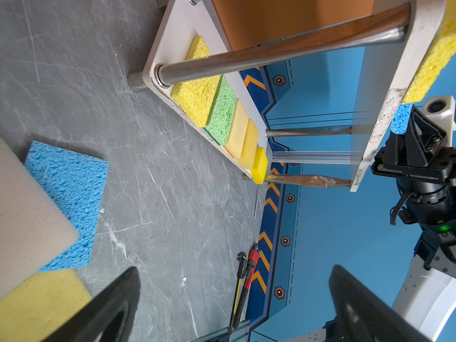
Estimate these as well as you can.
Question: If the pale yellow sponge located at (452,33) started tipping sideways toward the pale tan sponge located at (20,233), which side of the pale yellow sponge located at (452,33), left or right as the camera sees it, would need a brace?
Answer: left

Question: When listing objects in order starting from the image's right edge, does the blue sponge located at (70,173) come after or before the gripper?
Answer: after

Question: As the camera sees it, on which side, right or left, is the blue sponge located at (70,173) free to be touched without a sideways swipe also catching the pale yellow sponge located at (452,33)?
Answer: left

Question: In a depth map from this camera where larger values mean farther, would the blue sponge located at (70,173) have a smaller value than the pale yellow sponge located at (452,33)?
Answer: no

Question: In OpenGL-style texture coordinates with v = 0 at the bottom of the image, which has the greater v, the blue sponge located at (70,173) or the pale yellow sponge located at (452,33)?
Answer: the pale yellow sponge

